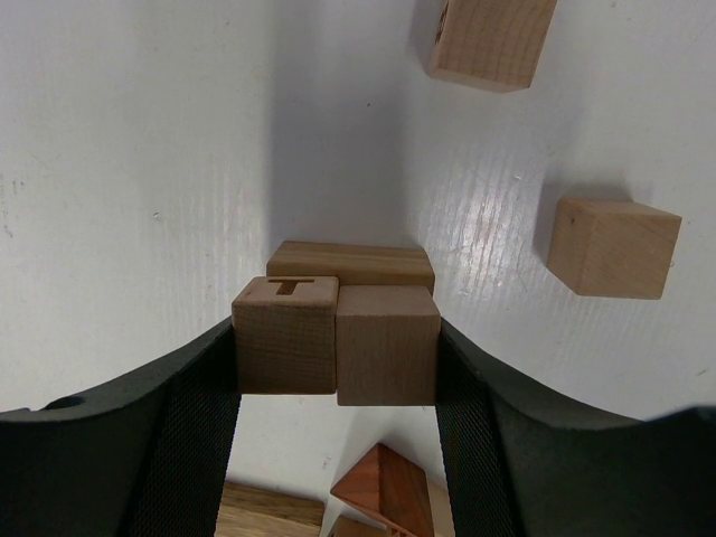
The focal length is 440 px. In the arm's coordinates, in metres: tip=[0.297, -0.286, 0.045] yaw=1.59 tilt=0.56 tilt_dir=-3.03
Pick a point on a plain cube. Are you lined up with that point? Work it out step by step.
Plain cube: pixel (386, 323)
Going straight down, the gripper lands at: (339, 323)
Offset right in the picture ≈ 0.016 m
Offset up in the picture ≈ 0.010 m
Picture right, in the arm's axes = (cos(yaw), sin(yaw)) = (cos(1.59), sin(1.59)) = (-0.019, 1.000)
Picture up, in the arm's axes = (-sin(yaw), cos(yaw)) = (-1.000, -0.019)
Move = offset right · picture right + offset up · picture up = 0.016 · (-0.019, 1.000) + 0.010 · (-1.000, -0.019) = (-0.010, 0.016) m
New position = tip + move = (0.297, -0.286) + (-0.010, 0.016) = (0.287, -0.270) m
Length of the move = √((-0.010)² + 0.016²) = 0.019 m
Lined up (within 0.02 m)? 0.019 < 0.02, so yes
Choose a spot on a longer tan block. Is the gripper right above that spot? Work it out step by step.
Longer tan block: pixel (356, 265)
Going straight down, the gripper lands at: (339, 323)
Offset right in the picture ≈ 0.005 m
Offset up in the picture ≈ 0.017 m
Picture right, in the arm's axes = (cos(yaw), sin(yaw)) = (cos(1.59), sin(1.59)) = (-0.019, 1.000)
Picture up, in the arm's axes = (-sin(yaw), cos(yaw)) = (-1.000, -0.019)
Move = offset right · picture right + offset up · picture up = 0.005 · (-0.019, 1.000) + 0.017 · (-1.000, -0.019) = (-0.017, 0.005) m
New position = tip + move = (0.297, -0.286) + (-0.017, 0.005) = (0.280, -0.281) m
Length of the move = √((-0.017)² + 0.005²) = 0.018 m
Lined up (within 0.02 m)? 0.018 < 0.02, so yes
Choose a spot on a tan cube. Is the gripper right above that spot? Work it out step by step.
Tan cube: pixel (612, 246)
Going straight down, the gripper lands at: (339, 323)
Offset right in the picture ≈ 0.091 m
Offset up in the picture ≈ 0.026 m
Picture right, in the arm's axes = (cos(yaw), sin(yaw)) = (cos(1.59), sin(1.59)) = (-0.019, 1.000)
Picture up, in the arm's axes = (-sin(yaw), cos(yaw)) = (-1.000, -0.019)
Move = offset right · picture right + offset up · picture up = 0.091 · (-0.019, 1.000) + 0.026 · (-1.000, -0.019) = (-0.028, 0.091) m
New position = tip + move = (0.297, -0.286) + (-0.028, 0.091) = (0.269, -0.195) m
Length of the move = √((-0.028)² + 0.091²) = 0.095 m
Lined up (within 0.02 m)? 0.095 ≥ 0.02, so no
